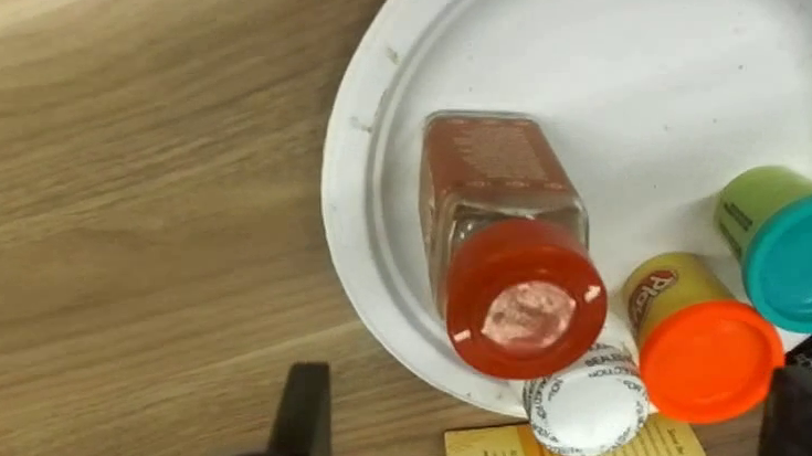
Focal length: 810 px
Which one is deeper in the image, the white plate at (671, 13) or the red-lidded jar? Use a full sentence.
=> Of the pair the red-lidded jar and the white plate at (671, 13), the one farther out is the white plate.
how wide would u say the red-lidded jar is
Use a full sentence.
=> The estimated width of the red-lidded jar is 46 mm.
How far away from the viewer does the orange lid at (709, 356) sit? Use a full sentence.
=> From where the picture was taken, the orange lid at (709, 356) is about 294 mm away.
